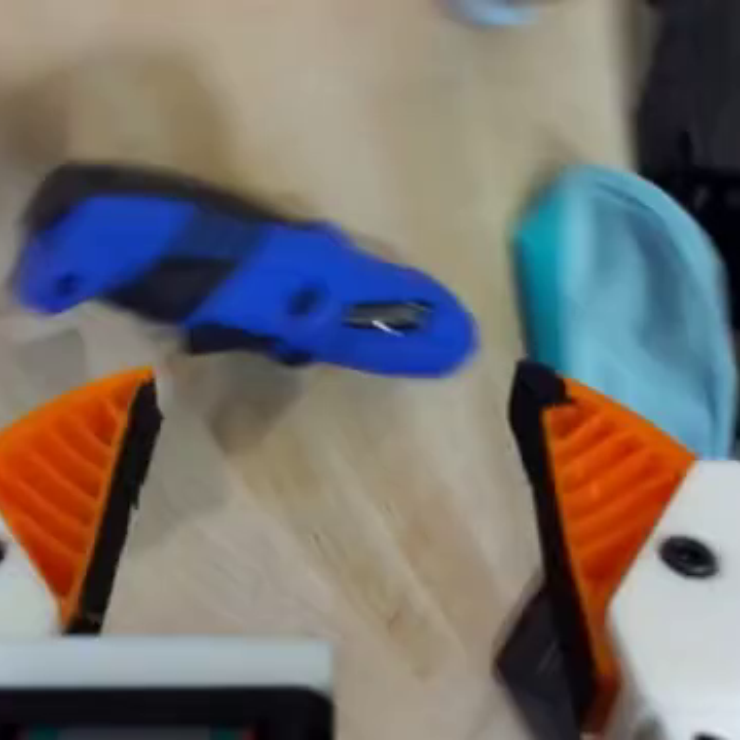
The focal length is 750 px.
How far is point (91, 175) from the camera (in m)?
0.228
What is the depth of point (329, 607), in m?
0.374
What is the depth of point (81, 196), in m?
0.210
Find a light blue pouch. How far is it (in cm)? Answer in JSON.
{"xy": [621, 270], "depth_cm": 38.2}
